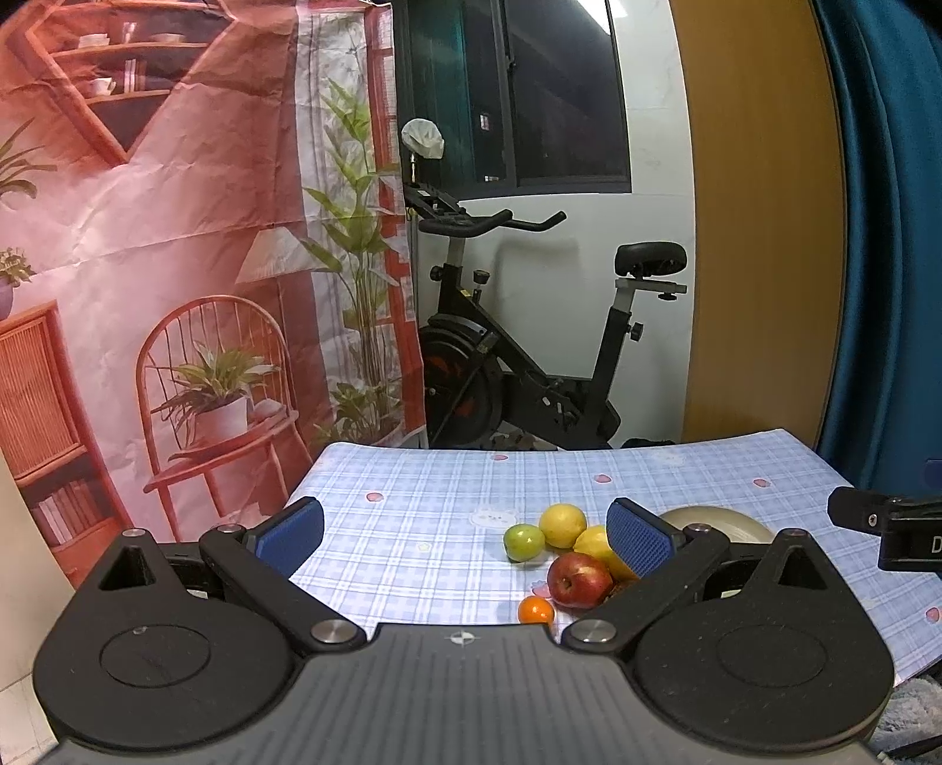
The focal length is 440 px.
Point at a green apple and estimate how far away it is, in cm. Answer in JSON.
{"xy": [524, 540], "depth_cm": 48.9}
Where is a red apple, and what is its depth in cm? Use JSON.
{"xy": [580, 580], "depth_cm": 40.2}
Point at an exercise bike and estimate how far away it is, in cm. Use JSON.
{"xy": [472, 394], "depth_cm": 155.7}
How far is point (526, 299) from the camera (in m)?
1.659
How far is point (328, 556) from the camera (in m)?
0.528
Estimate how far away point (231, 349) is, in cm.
91.7
